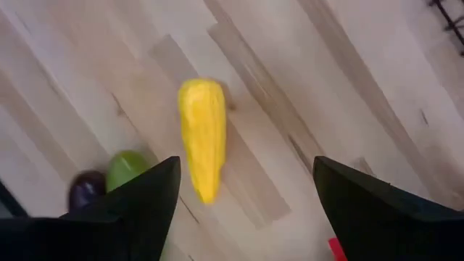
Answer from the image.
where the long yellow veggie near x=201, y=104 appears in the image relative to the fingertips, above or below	Above
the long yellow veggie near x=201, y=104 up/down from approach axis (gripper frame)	Up by 0.5 centimetres
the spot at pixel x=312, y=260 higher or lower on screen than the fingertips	Lower
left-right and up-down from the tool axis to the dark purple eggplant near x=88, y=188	Left by 15.4 centimetres; down by 8.4 centimetres
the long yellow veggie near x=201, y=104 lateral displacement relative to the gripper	Left by 3.4 centimetres
